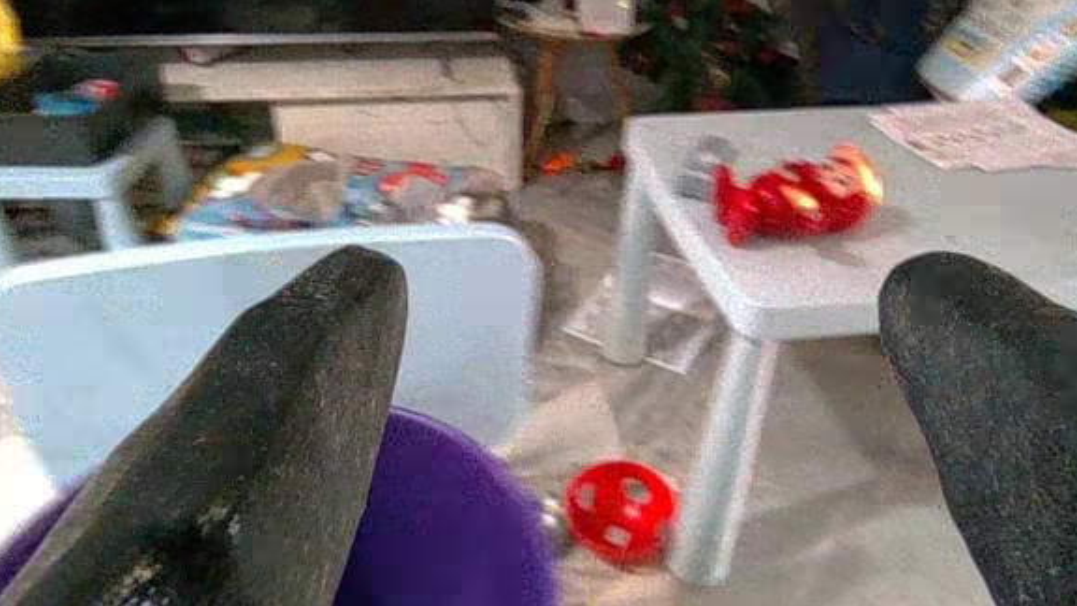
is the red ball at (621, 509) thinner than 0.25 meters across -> yes
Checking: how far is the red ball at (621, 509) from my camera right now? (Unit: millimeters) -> about 1065 millimeters
